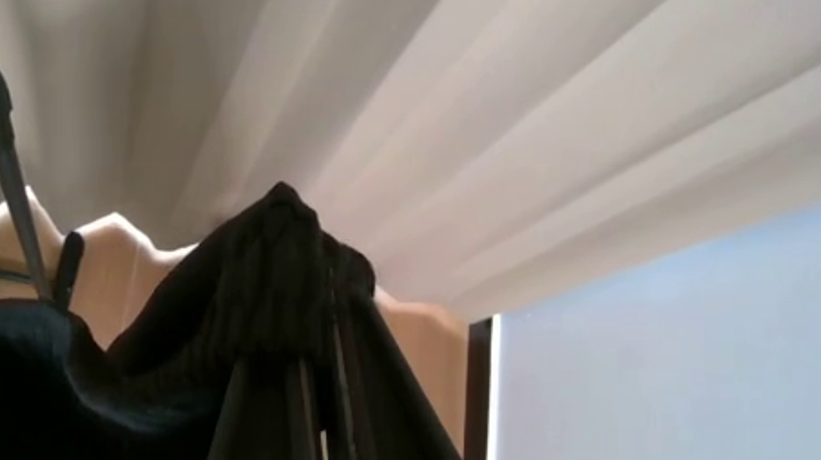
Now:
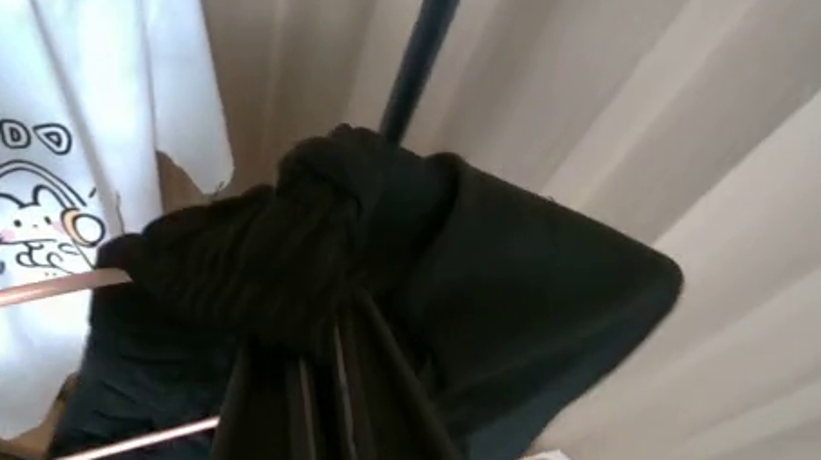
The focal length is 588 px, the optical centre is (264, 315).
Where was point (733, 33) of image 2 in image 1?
out of view
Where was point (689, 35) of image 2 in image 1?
out of view
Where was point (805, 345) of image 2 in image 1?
[557, 172]
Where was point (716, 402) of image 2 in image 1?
[488, 228]
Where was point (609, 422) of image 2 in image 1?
[401, 248]
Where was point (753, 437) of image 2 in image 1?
[520, 259]
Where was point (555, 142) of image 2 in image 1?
out of view
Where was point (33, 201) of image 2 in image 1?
out of view
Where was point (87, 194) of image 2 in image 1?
out of view
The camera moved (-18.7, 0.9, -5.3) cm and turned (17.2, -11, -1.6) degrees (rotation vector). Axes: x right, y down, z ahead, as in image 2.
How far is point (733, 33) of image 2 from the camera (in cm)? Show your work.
Match in image 1: out of view, so can't triangulate
Depth: about 49.3 cm
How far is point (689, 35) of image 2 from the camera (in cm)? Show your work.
Match in image 1: out of view, so can't triangulate
Depth: about 50.1 cm
